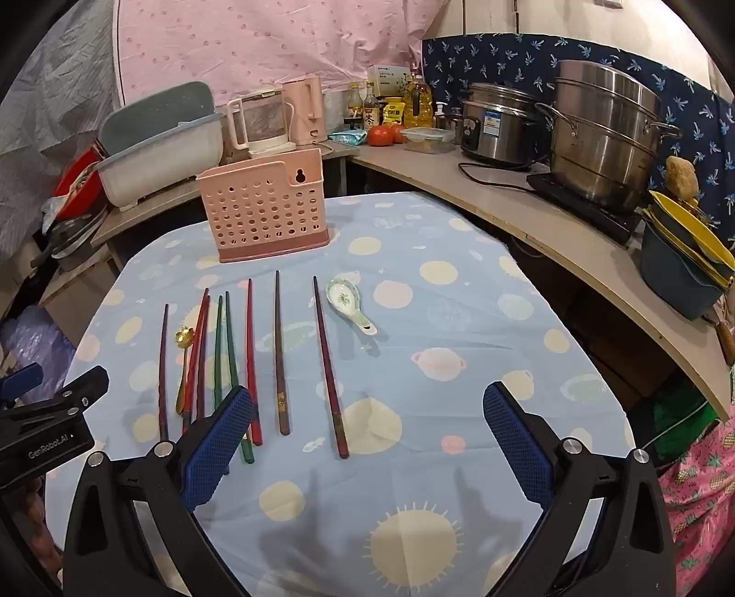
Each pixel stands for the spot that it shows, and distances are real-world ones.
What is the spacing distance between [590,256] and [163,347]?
2.099ft

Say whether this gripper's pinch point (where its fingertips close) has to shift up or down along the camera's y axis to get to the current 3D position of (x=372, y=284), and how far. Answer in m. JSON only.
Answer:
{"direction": "up", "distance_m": 0.067}

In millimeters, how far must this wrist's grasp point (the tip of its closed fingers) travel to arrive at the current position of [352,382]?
128

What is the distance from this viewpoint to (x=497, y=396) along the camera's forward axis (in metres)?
0.096

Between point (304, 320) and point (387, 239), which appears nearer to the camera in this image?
point (304, 320)

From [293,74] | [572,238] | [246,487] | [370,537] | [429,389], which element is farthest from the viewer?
[293,74]

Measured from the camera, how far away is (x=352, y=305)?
327 millimetres

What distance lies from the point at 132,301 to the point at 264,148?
597 millimetres

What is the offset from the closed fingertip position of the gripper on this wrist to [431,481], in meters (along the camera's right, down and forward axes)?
(0.045, 0.092, 0.052)

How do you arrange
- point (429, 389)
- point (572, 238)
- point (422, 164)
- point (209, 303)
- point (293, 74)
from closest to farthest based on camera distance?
point (429, 389) → point (209, 303) → point (572, 238) → point (422, 164) → point (293, 74)

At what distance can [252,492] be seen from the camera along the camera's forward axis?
0.173 metres

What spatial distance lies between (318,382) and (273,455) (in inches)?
3.13

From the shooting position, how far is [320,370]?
0.858 ft

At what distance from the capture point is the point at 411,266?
0.385 metres

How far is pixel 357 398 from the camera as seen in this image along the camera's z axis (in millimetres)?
239

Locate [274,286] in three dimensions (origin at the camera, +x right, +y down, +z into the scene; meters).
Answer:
(-0.126, -0.030, 0.361)

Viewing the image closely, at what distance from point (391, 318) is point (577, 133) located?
544 millimetres

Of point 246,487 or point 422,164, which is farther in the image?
point 422,164

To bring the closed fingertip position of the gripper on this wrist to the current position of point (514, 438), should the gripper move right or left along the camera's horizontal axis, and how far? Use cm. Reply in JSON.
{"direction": "right", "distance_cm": 4.8}

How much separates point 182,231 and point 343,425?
576 millimetres

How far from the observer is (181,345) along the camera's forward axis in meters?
0.281

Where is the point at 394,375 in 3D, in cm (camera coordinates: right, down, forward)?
(2.3, 6.1, 25.7)

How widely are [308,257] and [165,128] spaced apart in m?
0.814

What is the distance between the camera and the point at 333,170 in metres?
0.798

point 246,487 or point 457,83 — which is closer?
point 246,487

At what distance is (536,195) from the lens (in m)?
0.553

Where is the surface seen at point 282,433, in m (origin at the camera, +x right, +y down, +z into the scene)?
(-0.071, 0.102, 0.211)
